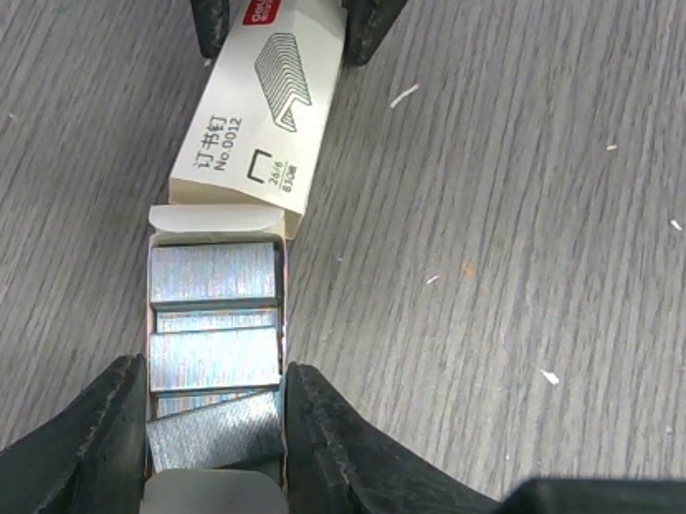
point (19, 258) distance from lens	158 mm
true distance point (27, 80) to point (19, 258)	50 mm
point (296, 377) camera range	127 mm
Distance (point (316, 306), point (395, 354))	20 mm
